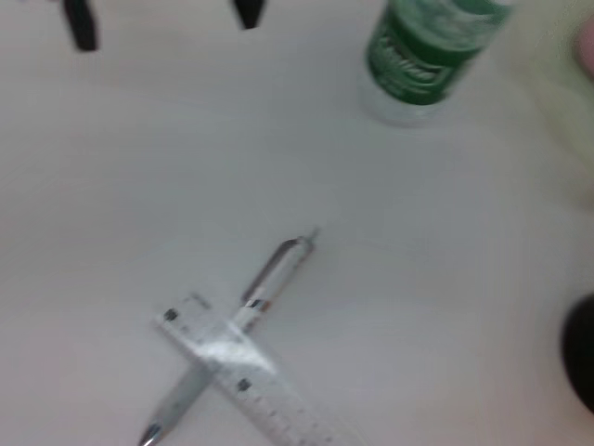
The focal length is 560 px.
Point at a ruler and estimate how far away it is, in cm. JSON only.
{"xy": [244, 372], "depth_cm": 28.9}
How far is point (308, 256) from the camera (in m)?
0.317
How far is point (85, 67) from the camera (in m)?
0.329
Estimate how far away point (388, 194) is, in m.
0.343
